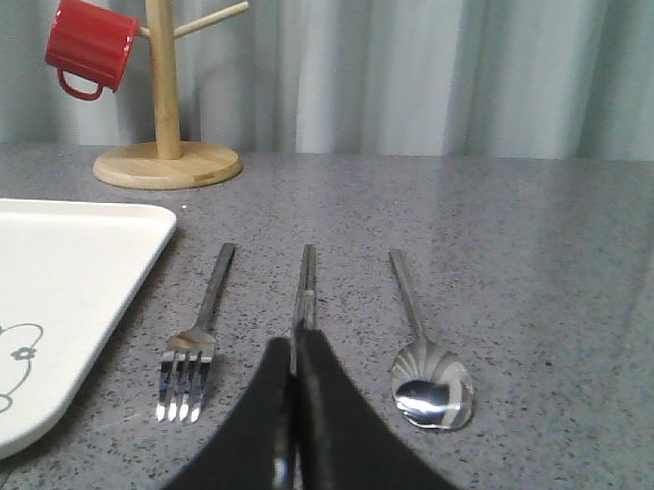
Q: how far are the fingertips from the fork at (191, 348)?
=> 6.4 inches
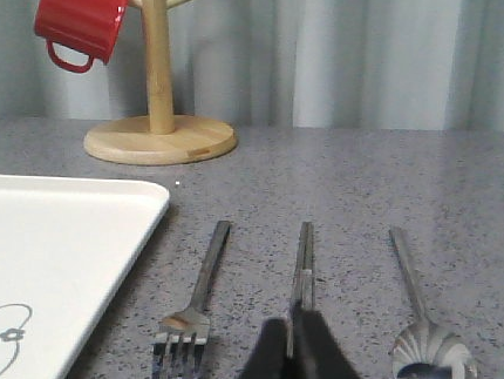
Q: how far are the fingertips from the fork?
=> 6.2 inches
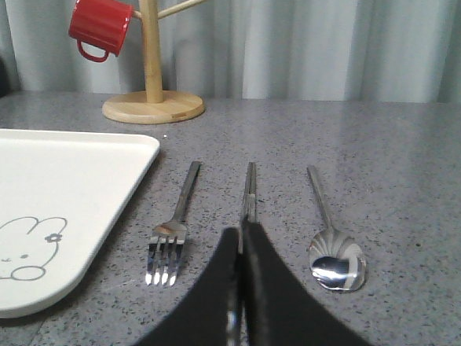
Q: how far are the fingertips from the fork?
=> 6.1 inches
